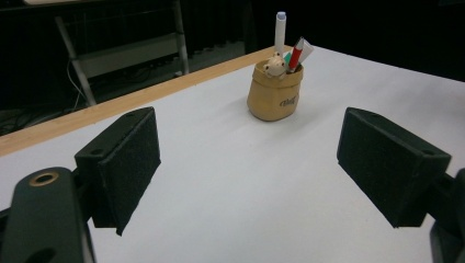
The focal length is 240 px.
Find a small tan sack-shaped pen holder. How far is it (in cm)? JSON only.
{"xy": [273, 93], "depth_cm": 35.3}
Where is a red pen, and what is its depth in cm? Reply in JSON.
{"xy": [297, 48], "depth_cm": 30.0}
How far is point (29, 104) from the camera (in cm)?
151.7
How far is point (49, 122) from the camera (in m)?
0.42
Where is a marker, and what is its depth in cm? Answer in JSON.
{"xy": [280, 30], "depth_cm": 31.5}
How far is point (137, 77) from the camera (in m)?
2.13
